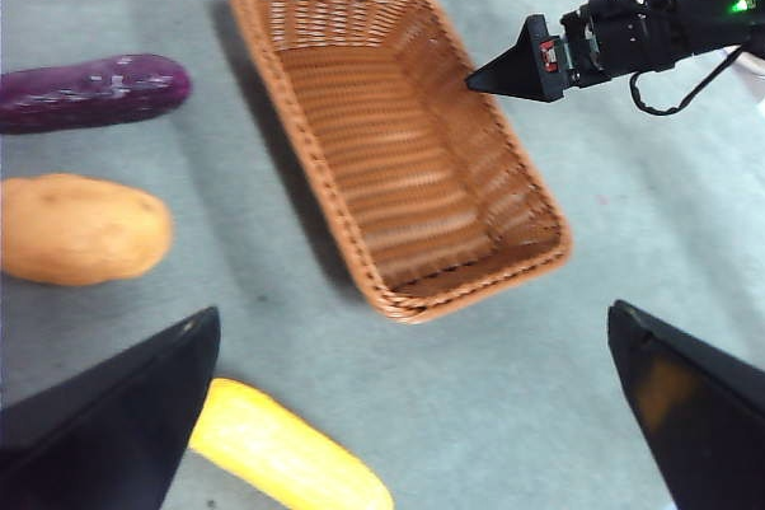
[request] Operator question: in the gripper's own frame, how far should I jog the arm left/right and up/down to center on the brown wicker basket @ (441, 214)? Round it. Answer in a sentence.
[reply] Go 0.02 meters right and 0.11 meters down.
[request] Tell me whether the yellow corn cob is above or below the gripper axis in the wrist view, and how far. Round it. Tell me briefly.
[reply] Target offset 0.15 meters down.
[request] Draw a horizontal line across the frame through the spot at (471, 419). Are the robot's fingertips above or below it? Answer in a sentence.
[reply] In the frame, the robot's fingertips are above the spot at (471, 419).
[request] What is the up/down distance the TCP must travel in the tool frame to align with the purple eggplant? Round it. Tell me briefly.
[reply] 0.01 meters up.
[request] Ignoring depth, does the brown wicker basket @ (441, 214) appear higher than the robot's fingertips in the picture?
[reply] Yes.
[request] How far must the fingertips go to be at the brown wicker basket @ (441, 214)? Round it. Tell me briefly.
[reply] 0.36 meters from the fingertips.
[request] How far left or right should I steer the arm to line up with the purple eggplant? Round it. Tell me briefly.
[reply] Close to 0.19 meters left.
